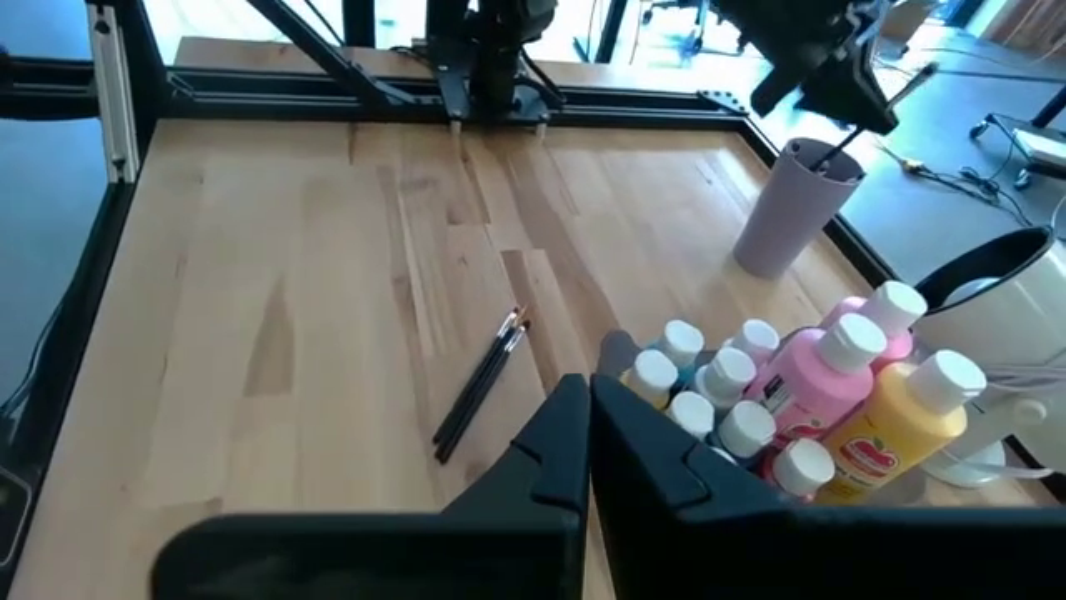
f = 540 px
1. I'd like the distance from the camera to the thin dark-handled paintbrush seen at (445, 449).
Approximately 37.2 centimetres
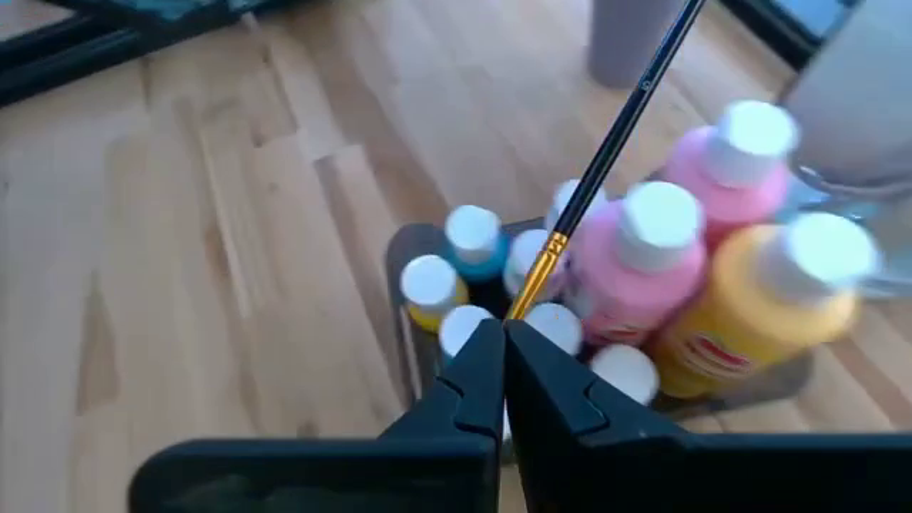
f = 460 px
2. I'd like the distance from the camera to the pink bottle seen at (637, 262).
Approximately 17.3 centimetres
